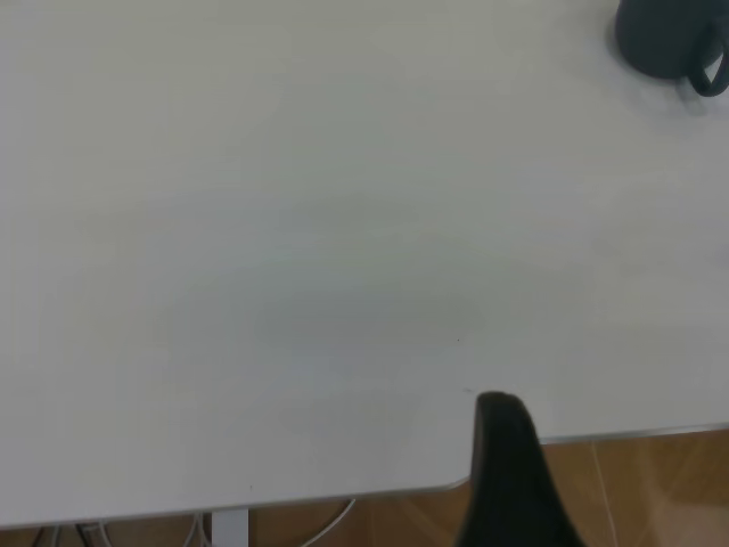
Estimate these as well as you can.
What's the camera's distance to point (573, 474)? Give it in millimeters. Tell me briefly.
From the lens, point (573, 474) is about 1303mm away.
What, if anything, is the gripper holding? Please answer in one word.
Nothing
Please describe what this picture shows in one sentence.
The picture shows a mostly bare white tabletop viewed from above, with a dark mug partly visible in the upper right corner, a blurred dark gripper part at the bottom, and a brown floor with cables beyond the table's edge.
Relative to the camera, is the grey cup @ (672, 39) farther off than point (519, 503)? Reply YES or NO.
YES
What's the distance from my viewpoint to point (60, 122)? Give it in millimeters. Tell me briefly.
Point (60, 122) lies at roughly 534mm from the camera.
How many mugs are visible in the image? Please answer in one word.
One
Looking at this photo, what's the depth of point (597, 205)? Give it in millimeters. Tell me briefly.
The z-distance from the camera to point (597, 205) is 503mm.
